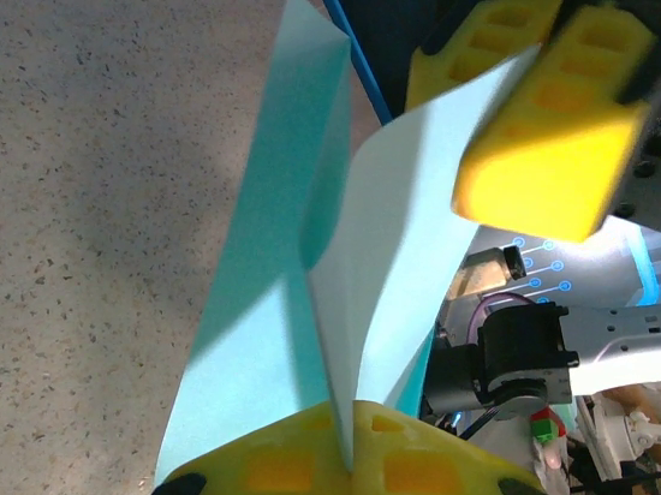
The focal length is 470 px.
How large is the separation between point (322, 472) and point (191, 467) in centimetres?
1.9

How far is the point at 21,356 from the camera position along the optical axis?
193mm

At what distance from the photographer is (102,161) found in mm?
253

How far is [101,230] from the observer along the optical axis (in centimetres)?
24.0

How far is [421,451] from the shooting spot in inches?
2.75

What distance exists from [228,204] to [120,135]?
8.3cm

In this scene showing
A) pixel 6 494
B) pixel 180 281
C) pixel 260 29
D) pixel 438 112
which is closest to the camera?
pixel 438 112

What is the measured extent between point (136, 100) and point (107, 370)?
0.527ft

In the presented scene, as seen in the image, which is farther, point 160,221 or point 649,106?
point 160,221

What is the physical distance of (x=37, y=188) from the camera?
0.22 metres

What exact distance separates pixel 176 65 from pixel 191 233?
0.12 m

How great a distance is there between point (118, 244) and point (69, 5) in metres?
0.14

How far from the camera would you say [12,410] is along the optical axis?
0.18 meters

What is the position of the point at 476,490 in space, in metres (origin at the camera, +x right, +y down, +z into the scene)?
(0.019, 0.032, 0.059)

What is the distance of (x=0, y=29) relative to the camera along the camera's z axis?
0.23 metres

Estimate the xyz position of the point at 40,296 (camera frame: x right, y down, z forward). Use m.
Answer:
(-0.127, 0.021, 0.206)

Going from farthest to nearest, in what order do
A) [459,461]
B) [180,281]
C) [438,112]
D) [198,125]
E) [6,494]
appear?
[198,125] → [180,281] → [6,494] → [438,112] → [459,461]

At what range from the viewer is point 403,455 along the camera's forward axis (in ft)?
0.23

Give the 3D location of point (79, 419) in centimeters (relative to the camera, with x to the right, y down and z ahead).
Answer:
(-10.9, 7.5, 20.3)

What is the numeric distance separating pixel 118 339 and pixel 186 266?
6.3 cm

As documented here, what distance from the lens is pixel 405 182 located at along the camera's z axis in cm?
9.5

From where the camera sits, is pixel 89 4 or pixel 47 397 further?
pixel 89 4

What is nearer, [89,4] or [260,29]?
[89,4]
